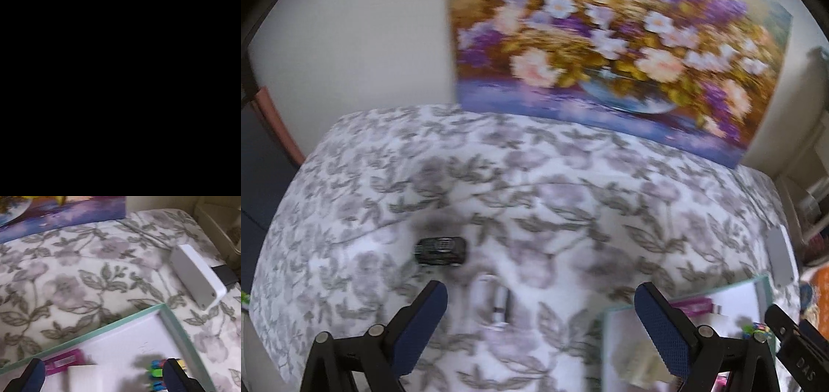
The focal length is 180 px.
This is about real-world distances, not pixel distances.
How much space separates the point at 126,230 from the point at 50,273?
180 mm

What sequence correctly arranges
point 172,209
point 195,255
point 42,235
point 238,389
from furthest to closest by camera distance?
point 172,209, point 42,235, point 195,255, point 238,389

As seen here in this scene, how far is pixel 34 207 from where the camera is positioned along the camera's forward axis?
0.308 m

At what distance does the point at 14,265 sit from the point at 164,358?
0.308m

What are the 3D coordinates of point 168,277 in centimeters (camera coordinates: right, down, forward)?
(8.4, -3.0, 30.7)

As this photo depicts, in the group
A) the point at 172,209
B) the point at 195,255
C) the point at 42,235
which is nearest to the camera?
the point at 195,255

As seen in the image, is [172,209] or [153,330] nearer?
[153,330]

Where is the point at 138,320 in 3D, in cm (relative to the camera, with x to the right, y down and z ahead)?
(2.6, 3.7, 25.0)

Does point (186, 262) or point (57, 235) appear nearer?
point (186, 262)

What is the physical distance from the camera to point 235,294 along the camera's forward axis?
0.304 meters

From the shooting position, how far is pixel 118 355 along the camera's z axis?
22.7 centimetres

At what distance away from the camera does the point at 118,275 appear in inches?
11.76

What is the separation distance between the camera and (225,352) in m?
0.241

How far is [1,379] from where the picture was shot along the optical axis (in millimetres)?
186

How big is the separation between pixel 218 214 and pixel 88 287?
51.7cm

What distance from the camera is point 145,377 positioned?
0.214m

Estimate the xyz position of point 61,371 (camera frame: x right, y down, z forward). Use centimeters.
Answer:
(-7.5, 10.0, 20.8)

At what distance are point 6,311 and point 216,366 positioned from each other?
0.341 metres

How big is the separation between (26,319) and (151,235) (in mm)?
283

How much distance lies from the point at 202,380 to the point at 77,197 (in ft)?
1.269

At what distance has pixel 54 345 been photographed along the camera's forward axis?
228 millimetres

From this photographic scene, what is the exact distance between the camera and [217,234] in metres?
0.418

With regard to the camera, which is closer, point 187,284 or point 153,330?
point 153,330
